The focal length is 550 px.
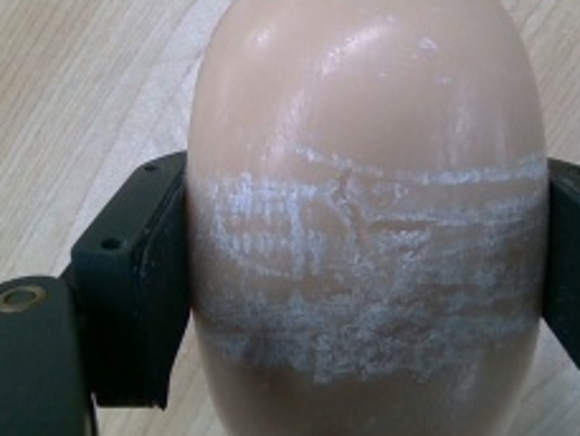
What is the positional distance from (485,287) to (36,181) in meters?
0.13

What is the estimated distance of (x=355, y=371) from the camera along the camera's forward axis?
2.84 inches

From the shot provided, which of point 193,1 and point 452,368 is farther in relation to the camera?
point 193,1

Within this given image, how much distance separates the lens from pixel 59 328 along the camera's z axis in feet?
0.21

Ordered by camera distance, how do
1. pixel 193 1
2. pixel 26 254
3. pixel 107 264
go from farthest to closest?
pixel 26 254, pixel 193 1, pixel 107 264

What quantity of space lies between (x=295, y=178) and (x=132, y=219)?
0.074 ft

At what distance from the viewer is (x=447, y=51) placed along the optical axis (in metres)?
0.07

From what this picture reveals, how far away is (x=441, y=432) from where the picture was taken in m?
0.08

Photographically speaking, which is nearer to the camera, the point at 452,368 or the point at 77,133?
the point at 452,368

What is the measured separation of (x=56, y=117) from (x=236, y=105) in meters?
0.10

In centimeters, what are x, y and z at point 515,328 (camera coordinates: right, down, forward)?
(3.1, 1.5, 7.5)

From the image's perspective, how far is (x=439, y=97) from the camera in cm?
6.5

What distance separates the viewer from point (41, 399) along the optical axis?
0.05 metres

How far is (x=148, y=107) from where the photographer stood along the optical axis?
0.15 meters

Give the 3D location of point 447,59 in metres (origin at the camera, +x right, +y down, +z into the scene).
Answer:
(0.019, -0.019, 0.066)

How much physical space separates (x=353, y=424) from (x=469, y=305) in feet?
0.07

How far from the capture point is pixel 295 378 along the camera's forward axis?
0.07 meters

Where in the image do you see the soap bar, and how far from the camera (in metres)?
[368, 224], 0.066 metres
